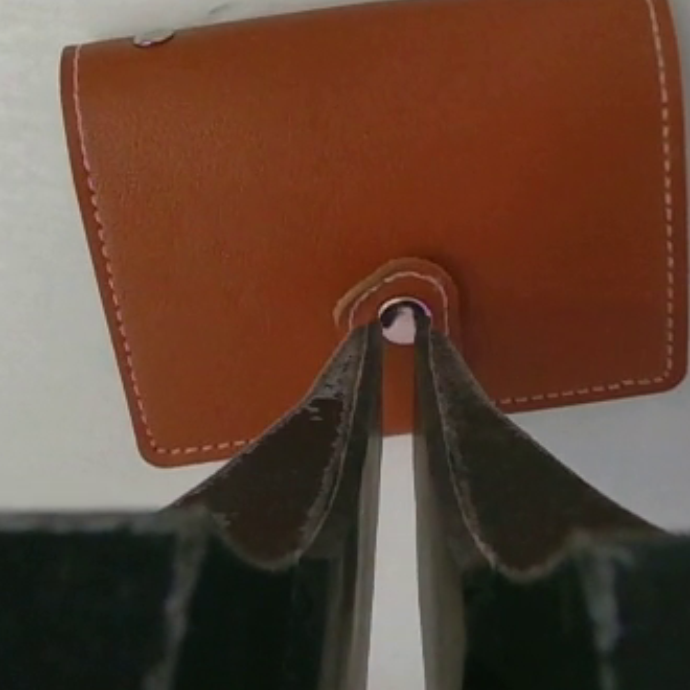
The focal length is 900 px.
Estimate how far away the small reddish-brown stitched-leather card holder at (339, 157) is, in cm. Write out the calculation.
Physical size ≈ 10.4 cm
Edges: (94, 259), (683, 174)
Size in pixels = √((683 − 94)² + (259 − 174)²) = 595 px
Depth = focal length × physical size / size in pixels = 900 × 10.4 / 595 = 15.7 cm
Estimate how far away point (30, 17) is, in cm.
16.2
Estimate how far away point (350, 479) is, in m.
0.09
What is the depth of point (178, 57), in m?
0.15
